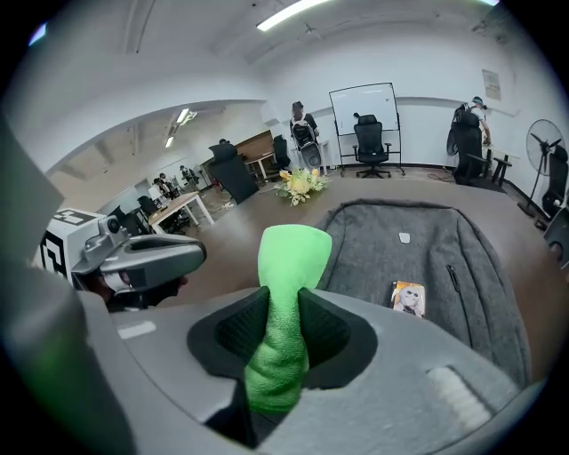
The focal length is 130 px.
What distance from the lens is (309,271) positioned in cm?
10.3

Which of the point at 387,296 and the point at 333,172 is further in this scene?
the point at 333,172

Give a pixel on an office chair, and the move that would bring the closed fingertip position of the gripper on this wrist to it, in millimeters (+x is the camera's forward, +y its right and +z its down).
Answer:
[372,147], offset (1867, 1567, -1385)

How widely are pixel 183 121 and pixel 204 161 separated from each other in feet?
8.170

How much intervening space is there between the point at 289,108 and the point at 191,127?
461.9cm

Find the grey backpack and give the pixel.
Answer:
[427,240]

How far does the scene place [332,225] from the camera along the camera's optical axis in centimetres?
24.5

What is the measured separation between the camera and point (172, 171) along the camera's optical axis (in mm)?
4541

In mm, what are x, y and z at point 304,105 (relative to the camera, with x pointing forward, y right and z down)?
(2473, 450, -2671)

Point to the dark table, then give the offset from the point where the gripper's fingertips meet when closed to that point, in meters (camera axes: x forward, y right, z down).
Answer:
(236, 243), offset (0.260, -0.131, 0.008)

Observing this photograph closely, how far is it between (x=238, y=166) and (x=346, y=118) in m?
2.278

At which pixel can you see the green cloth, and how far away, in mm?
(292,254), 105 mm

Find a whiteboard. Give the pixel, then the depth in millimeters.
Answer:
(363, 107), 1769 millimeters

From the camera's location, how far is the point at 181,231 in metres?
2.836

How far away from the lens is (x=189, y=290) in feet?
0.840

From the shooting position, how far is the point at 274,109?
2747 millimetres

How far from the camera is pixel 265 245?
0.117m

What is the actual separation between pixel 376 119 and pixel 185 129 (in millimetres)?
6881

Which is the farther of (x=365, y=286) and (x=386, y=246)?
(x=386, y=246)

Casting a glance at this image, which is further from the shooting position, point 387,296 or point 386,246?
point 386,246

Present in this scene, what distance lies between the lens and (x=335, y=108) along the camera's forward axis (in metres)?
2.022

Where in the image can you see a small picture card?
(409, 298)

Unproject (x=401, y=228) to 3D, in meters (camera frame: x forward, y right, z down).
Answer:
(0.200, 0.212, 0.012)
